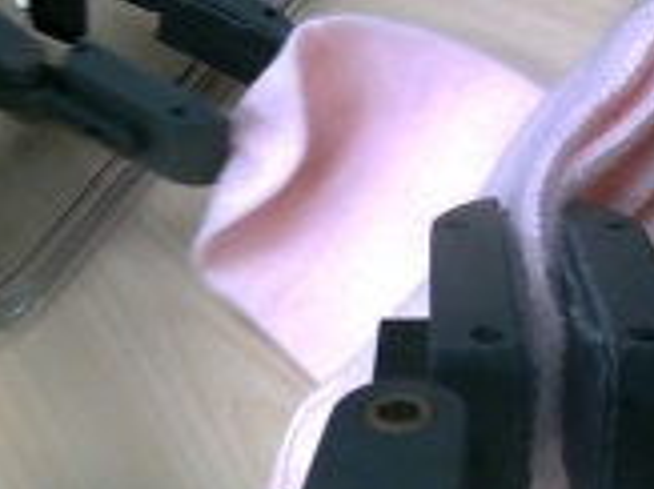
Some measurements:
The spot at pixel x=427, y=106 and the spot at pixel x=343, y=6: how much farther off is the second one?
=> About 0.069 m.
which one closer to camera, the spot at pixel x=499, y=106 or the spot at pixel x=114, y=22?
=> The spot at pixel x=499, y=106.
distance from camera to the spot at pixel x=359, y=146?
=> About 0.196 m.
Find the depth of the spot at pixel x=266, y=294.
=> About 0.205 m.
